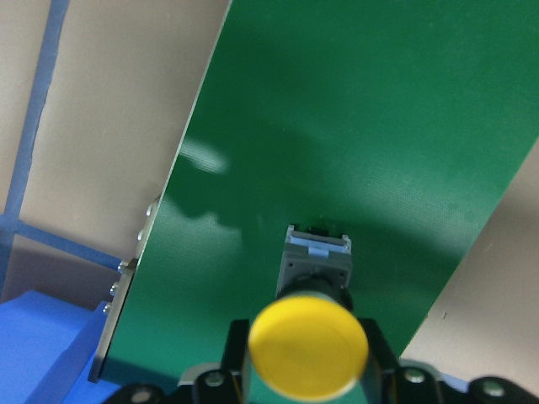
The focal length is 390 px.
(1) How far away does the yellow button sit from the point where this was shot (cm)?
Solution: 13.4 cm.
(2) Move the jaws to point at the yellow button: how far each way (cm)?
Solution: Right 0.0 cm, up 1.3 cm.
